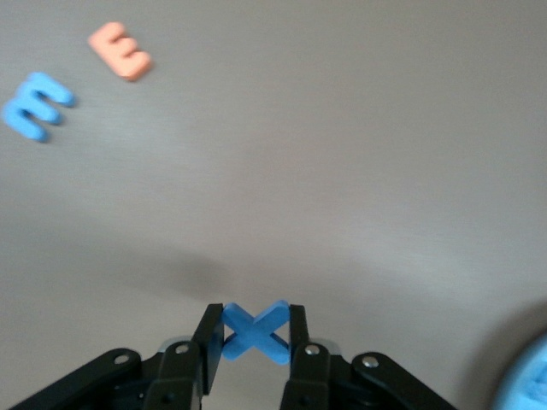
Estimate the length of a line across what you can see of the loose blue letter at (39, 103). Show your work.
Actual size ~ 3.7 cm
Opposite edges: (18, 131), (57, 82)
Size in pixels = sqrt((57 - 18)**2 + (131 - 82)**2) = 63 px
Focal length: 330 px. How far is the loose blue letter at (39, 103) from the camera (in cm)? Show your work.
Distance from the camera = focal length * actual size / size in pixels = 330 * 3.7 / 63 = 19.4 cm
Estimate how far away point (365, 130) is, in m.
0.231
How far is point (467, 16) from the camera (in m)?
0.241
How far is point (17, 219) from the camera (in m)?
0.201
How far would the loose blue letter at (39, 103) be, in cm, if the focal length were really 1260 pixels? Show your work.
Distance from the camera = focal length * actual size / size in pixels = 1260 * 3.7 / 63 = 74.0 cm
